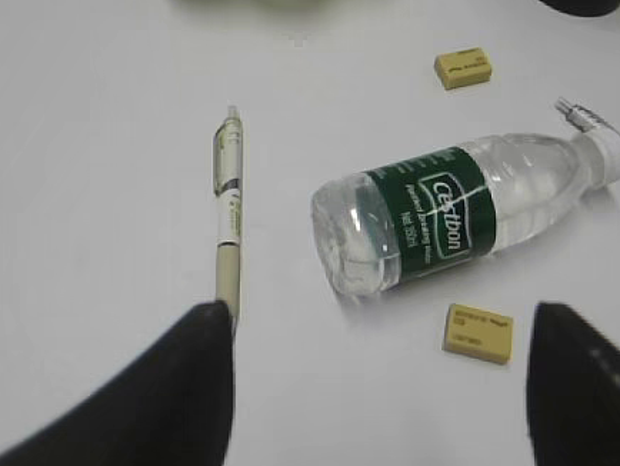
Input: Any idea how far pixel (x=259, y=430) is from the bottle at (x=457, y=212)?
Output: The distance from pixel (x=259, y=430) to the bottle at (x=457, y=212) is 136 millimetres.
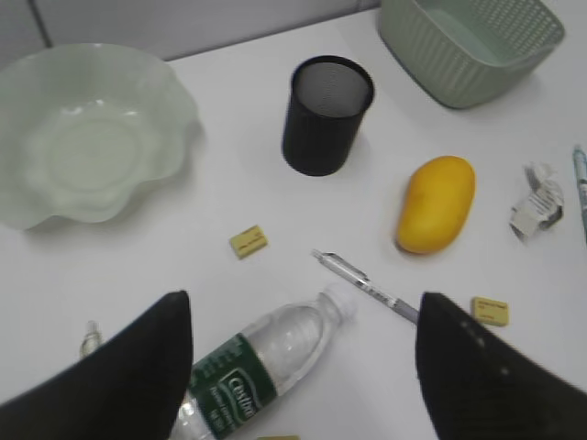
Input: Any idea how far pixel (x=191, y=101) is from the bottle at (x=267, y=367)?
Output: The distance from pixel (x=191, y=101) to the bottle at (x=267, y=367) is 267 millimetres.
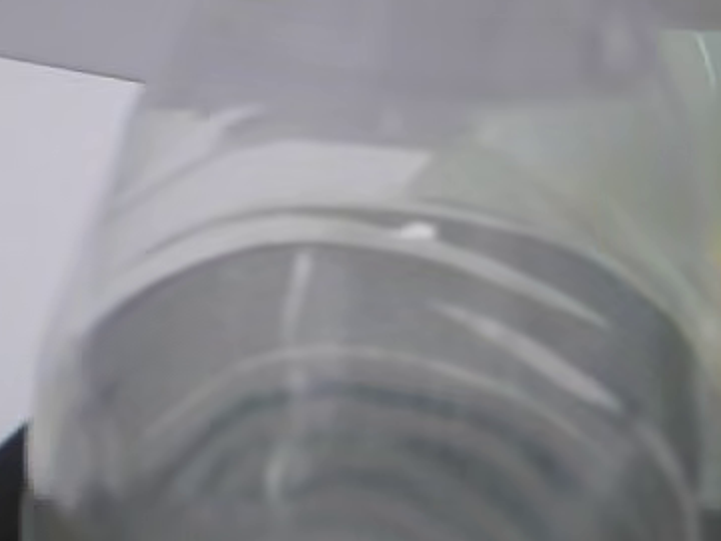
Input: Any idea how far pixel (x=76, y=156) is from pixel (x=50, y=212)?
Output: The distance from pixel (x=76, y=156) to pixel (x=50, y=212) is 30 millimetres.
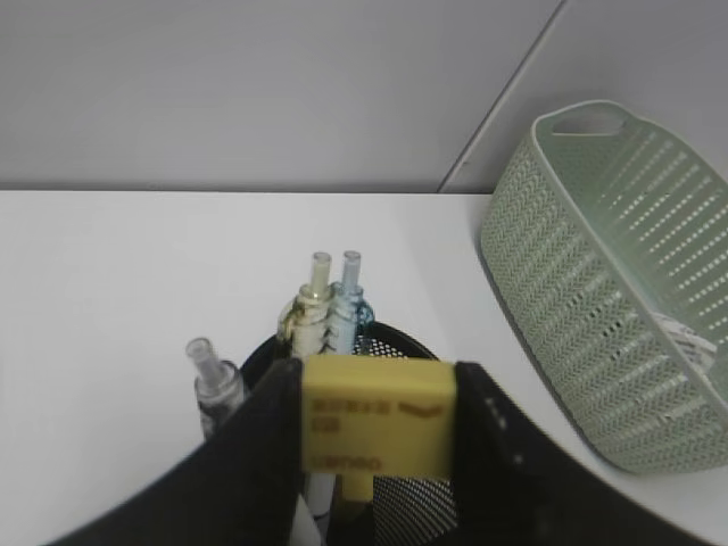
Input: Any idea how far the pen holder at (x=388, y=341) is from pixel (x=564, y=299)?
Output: The distance from the pen holder at (x=388, y=341) to pixel (x=564, y=299) is 147 millimetres.
